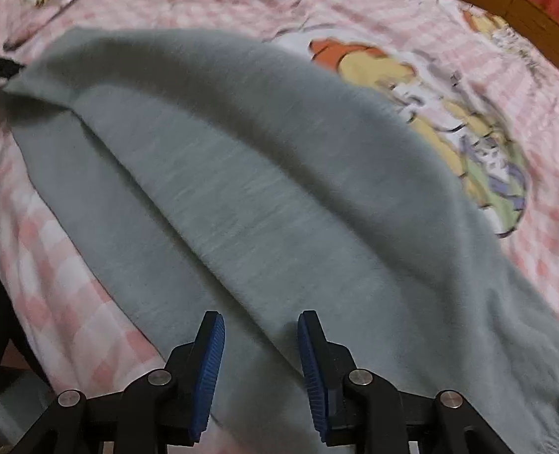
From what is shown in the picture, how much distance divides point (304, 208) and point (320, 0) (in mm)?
418

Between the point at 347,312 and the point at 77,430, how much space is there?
0.113 m

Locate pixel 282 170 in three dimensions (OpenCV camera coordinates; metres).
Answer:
(0.002, -0.029, 0.156)

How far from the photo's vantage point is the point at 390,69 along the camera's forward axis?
11.01 inches

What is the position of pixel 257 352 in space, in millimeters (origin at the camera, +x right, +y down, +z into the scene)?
(-9, 56, 128)

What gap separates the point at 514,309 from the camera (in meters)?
0.139

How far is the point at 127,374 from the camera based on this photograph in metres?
0.117

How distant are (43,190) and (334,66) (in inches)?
10.42

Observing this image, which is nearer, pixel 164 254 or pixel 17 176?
pixel 164 254

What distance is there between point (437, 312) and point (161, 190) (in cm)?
15.6

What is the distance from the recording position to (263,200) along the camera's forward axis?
15.2 centimetres

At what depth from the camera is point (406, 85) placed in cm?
25.5

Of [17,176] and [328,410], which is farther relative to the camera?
[17,176]

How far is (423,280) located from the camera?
130 millimetres

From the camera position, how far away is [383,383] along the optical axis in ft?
0.236

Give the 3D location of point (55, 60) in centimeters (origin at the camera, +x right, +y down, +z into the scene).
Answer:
(-19.9, -15.6, 19.0)

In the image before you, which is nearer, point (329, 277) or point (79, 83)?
point (329, 277)

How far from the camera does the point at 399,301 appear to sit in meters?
0.132

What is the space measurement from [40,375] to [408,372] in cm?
43.1

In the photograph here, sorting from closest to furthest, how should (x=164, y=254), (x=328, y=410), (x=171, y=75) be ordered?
1. (x=328, y=410)
2. (x=164, y=254)
3. (x=171, y=75)

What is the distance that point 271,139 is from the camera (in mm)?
156

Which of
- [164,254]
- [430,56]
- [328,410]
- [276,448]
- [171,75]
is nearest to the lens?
[328,410]
